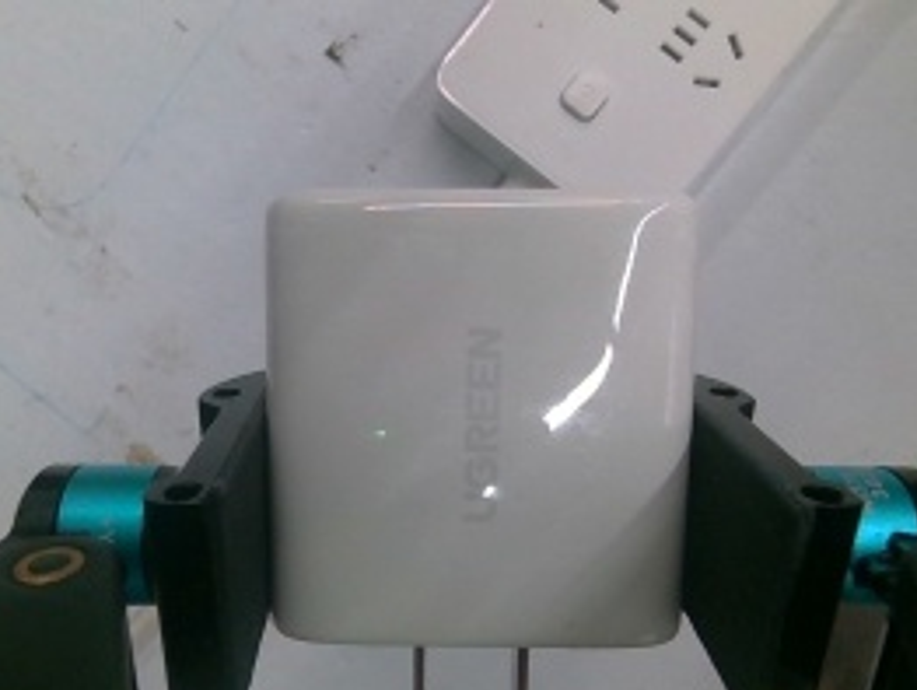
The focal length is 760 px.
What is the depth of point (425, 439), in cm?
9.0
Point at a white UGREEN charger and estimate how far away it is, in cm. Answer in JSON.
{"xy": [484, 309], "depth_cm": 8.8}
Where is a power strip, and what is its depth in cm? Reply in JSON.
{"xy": [603, 92], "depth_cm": 23.4}
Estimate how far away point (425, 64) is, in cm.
26.8
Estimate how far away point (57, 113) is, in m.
0.28
